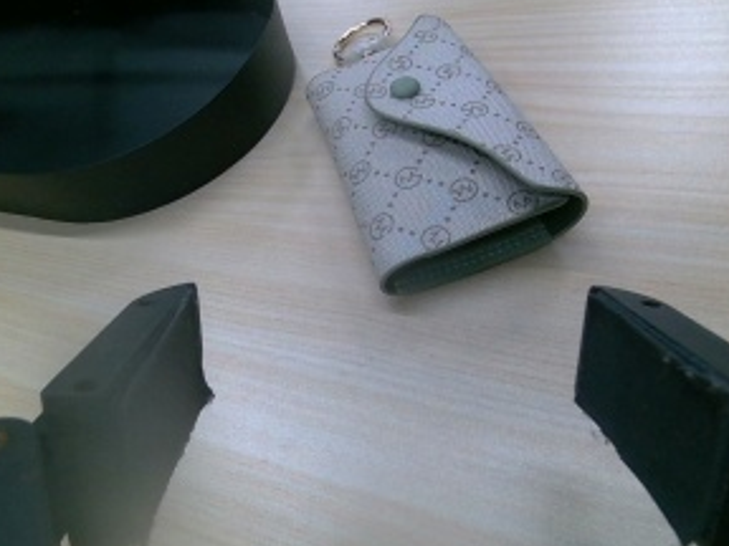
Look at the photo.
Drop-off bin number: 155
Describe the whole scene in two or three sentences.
A light wood-grain surface fills the view, with a small grey patterned pouch with a green snap and a metal ring lying near the top. A dark, rounded, tray-like object is partly visible in the upper left corner. Two dark gripper fingers reach in from the lower left and lower right, with nothing between them.
From the camera's point of view, is the grey patterned key pouch at pixel (444, 150) or the surface at (363, 24) farther away?
the surface at (363, 24)
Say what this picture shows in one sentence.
A grey patterned pouch with a metal ring lies on a light wooden surface in front of two dark gripper fingers, with a dark round-edged object at the upper left.
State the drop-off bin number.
The drop-off bin number is 155.
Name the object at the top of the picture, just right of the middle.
A grey patterned pouch
